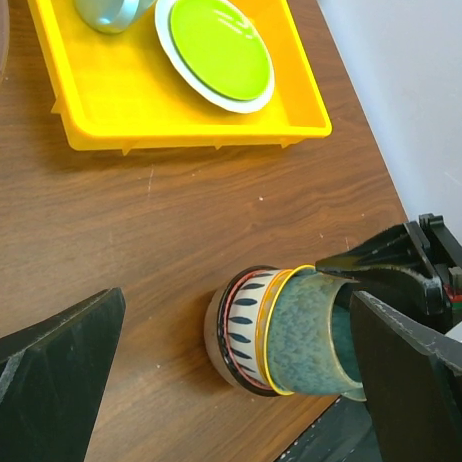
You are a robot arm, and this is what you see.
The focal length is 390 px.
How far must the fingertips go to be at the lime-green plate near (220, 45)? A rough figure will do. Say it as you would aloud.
forty-five centimetres

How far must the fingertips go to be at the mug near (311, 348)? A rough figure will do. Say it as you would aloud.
eighteen centimetres

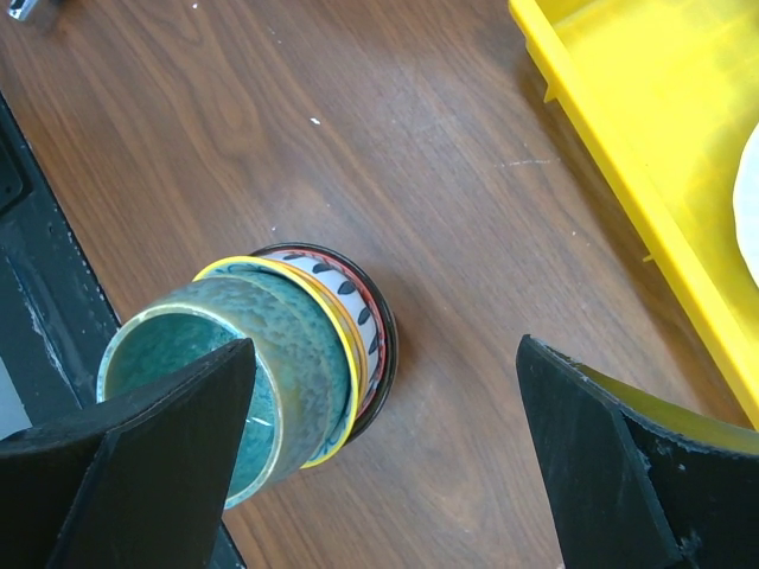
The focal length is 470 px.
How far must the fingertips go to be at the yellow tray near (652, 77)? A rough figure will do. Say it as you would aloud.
twenty-nine centimetres

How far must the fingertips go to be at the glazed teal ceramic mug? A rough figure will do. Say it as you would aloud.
six centimetres

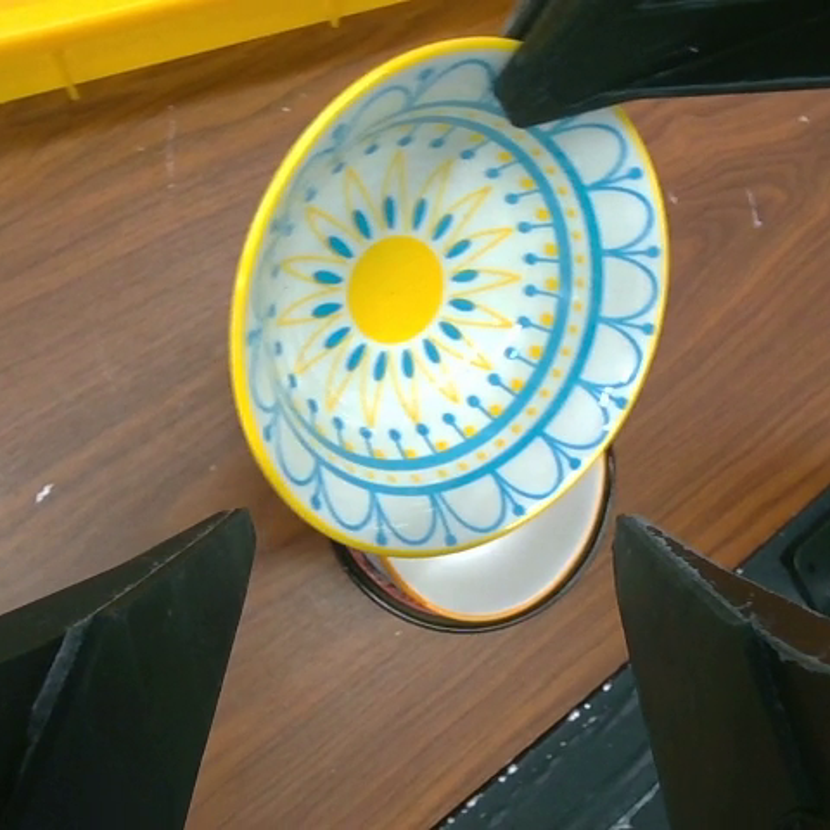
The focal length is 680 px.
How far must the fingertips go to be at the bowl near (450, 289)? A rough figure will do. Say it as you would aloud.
eight centimetres

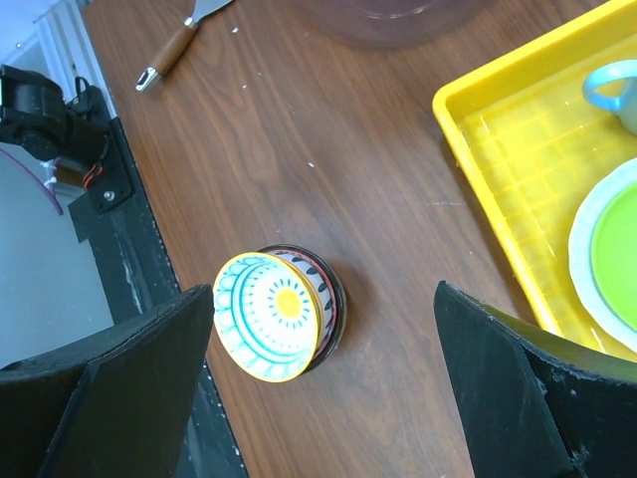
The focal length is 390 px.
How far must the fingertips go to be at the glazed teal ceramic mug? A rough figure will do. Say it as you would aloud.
thirty-five centimetres

